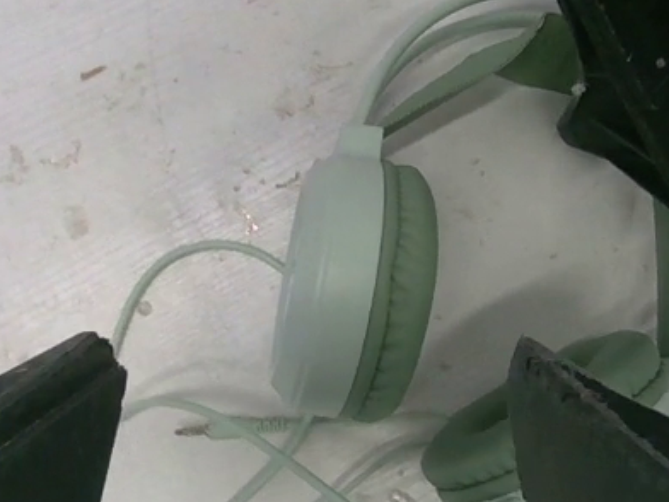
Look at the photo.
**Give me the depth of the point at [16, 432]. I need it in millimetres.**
102 mm.

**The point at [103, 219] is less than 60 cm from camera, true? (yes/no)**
Yes.

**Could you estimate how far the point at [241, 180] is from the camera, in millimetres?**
339 mm.

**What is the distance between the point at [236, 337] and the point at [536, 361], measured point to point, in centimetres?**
22.2 cm.

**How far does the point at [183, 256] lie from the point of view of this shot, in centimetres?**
33.5 cm.

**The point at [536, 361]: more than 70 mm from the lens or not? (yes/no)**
Yes.

